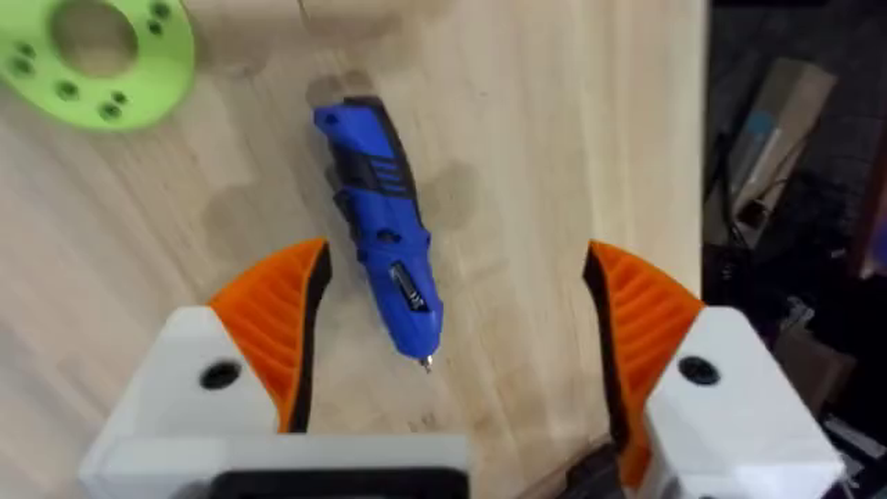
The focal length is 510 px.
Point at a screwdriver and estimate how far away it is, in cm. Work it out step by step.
Location: (381, 234)
Opposite edges: (356, 244), (422, 224)
Apparent size = sqrt((422 - 356)**2 + (244 - 224)**2) = 69 px
Physical size ~ 4.8 cm
Distance from the camera = focal length * physical size / apparent size = 510 * 4.8 / 69 = 35.5 cm
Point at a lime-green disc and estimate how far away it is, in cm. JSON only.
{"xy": [97, 56], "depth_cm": 26.6}
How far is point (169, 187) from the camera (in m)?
0.31
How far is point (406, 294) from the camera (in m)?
0.36
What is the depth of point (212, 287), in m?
0.35
